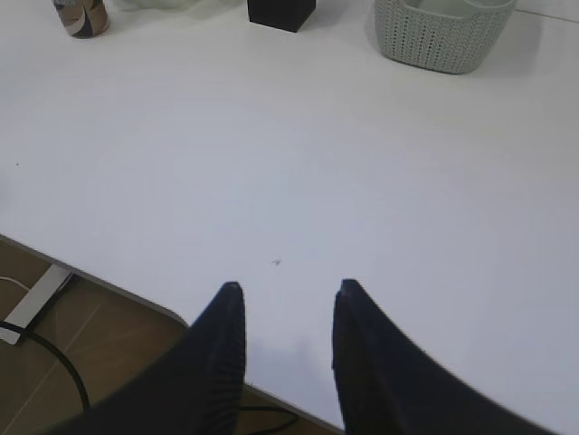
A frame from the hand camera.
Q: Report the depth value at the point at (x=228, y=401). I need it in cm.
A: 9.3
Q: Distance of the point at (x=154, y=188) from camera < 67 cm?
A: Yes.
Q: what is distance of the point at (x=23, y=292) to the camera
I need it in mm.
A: 1263
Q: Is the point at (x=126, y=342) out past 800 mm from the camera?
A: Yes.
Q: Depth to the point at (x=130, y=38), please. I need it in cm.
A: 58.5
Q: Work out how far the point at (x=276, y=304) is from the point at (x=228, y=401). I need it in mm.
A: 258
